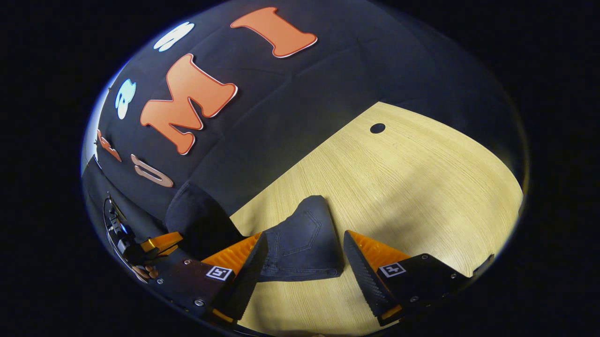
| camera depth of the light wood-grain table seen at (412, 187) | 25cm |
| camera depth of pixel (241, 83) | 33cm |
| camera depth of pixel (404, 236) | 21cm |
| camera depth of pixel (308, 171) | 52cm |
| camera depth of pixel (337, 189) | 39cm |
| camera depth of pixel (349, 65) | 35cm |
